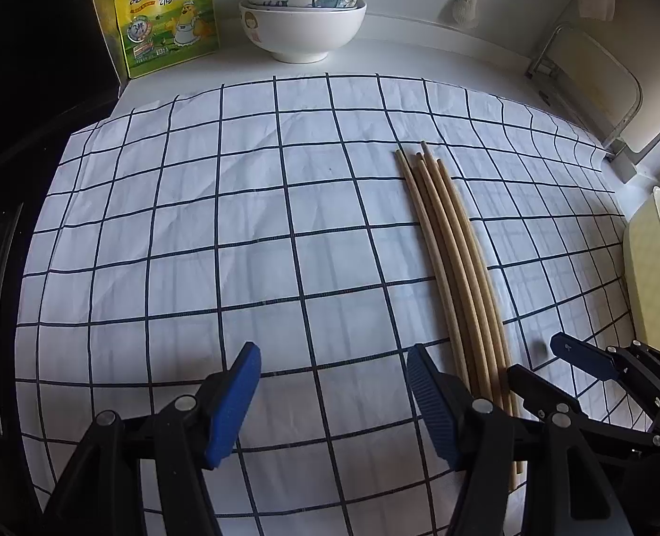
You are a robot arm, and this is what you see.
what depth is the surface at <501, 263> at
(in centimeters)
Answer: Approx. 18.3 centimeters
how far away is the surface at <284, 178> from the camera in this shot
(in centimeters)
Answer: Approx. 19.0 centimeters
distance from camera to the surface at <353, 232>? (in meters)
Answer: Approx. 0.178 meters
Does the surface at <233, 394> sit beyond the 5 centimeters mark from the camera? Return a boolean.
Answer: True
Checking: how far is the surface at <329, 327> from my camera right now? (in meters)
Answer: Approx. 0.153 meters
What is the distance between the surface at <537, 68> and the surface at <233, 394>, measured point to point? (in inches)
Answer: Approx. 26.1 inches
